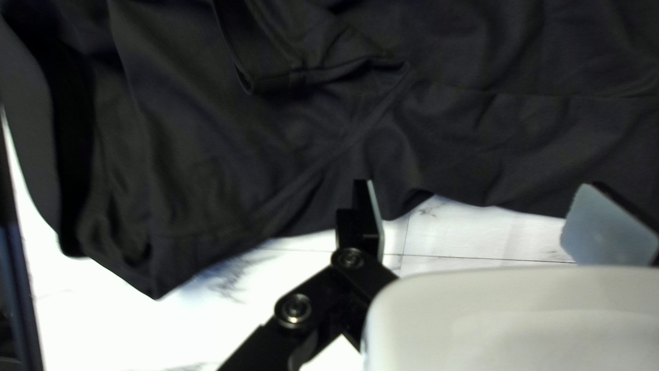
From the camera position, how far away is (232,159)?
0.864 ft

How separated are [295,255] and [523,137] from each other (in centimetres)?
20.1

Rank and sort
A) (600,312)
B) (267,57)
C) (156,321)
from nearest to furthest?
(600,312), (267,57), (156,321)

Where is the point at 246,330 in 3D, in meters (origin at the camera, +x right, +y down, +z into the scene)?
(-0.067, 0.129, 0.323)

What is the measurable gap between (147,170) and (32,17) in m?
0.115

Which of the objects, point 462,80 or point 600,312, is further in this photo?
point 462,80

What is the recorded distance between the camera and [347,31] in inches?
9.59

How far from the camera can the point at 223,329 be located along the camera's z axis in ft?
1.055

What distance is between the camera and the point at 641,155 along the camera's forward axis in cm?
28.2

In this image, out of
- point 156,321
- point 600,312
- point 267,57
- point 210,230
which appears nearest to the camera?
point 600,312

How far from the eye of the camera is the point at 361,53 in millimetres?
246

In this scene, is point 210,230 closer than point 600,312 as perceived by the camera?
No

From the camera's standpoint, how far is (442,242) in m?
0.309

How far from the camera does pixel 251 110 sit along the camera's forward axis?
25.7cm

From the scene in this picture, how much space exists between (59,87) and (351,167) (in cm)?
20.4

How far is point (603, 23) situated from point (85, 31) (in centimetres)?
34.5

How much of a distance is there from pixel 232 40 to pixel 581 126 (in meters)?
0.260

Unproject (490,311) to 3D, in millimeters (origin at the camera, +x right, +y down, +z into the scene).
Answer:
(32, 23, 68)

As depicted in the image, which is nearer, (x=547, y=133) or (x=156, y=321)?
(x=547, y=133)

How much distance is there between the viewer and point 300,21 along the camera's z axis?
9.44 inches

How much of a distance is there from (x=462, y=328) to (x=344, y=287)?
1.45 inches

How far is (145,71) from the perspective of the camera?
238 millimetres

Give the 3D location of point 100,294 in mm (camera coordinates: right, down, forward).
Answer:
(-184, 91, 302)
